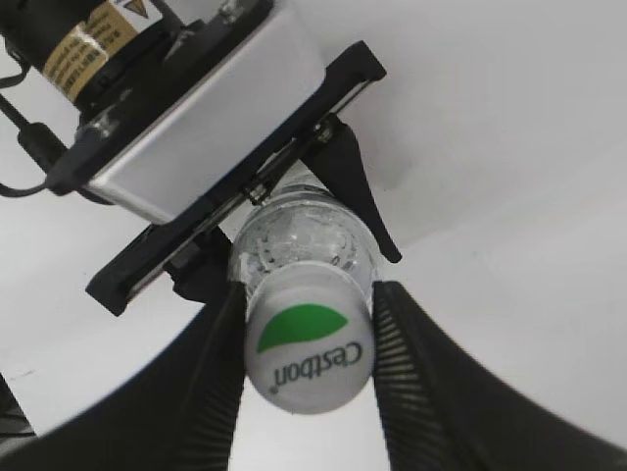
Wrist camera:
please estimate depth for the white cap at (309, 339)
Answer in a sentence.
The white cap at (309, 339) sits 103 mm from the camera.

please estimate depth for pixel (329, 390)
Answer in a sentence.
Pixel (329, 390) sits 105 mm from the camera.

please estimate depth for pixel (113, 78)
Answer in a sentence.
Pixel (113, 78) sits 176 mm from the camera.

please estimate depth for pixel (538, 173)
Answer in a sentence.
Pixel (538, 173) sits 281 mm from the camera.

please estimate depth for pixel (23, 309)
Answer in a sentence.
Pixel (23, 309) sits 295 mm from the camera.

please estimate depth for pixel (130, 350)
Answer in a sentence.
Pixel (130, 350) sits 298 mm from the camera.

